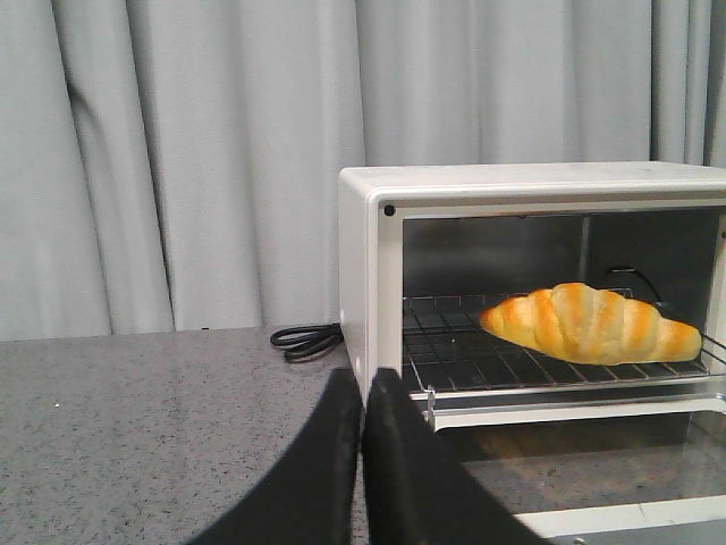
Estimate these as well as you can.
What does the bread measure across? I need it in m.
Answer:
about 0.057 m
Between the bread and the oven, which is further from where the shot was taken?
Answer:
the oven
